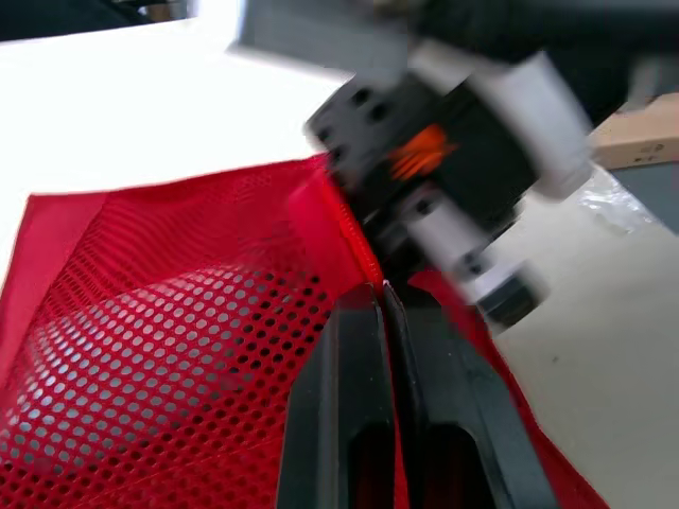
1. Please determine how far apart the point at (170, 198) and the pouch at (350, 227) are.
~4.1 inches
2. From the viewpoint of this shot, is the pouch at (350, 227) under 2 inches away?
nope
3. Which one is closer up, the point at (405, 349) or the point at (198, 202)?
the point at (405, 349)
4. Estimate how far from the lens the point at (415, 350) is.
~2.7 inches
